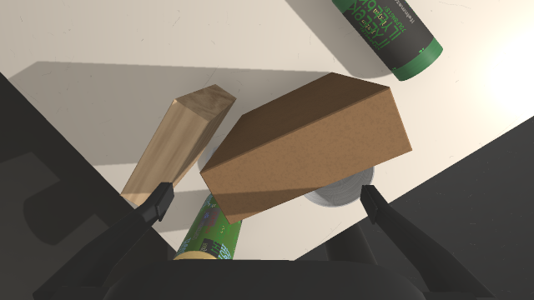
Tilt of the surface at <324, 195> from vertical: 2 deg
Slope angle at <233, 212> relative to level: 0 deg
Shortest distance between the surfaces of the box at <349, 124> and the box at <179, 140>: 0.6in
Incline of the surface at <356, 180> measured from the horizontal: 88 deg
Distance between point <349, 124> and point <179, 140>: 4.9in
